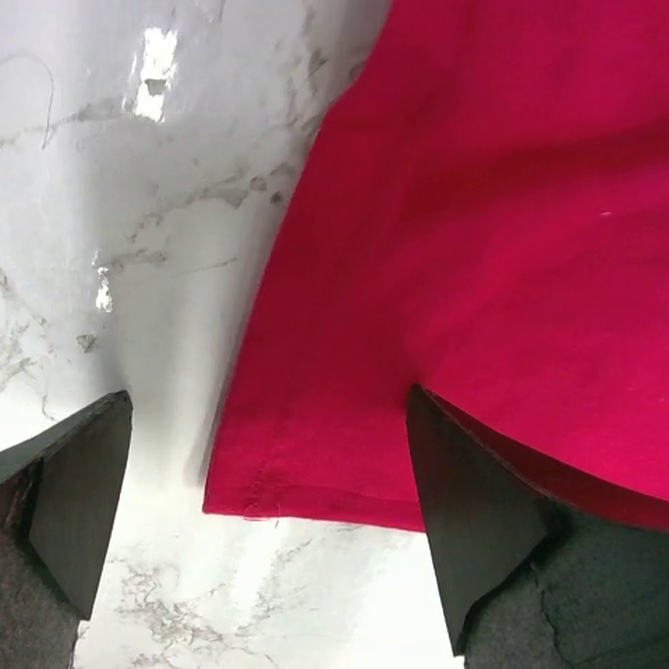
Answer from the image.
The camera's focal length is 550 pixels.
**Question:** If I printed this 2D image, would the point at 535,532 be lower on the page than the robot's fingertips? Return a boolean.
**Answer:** True

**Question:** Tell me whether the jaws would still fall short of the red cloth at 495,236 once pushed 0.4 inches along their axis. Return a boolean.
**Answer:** True

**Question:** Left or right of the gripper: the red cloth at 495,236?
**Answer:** right

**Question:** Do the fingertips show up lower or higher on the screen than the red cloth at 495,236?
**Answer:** Lower

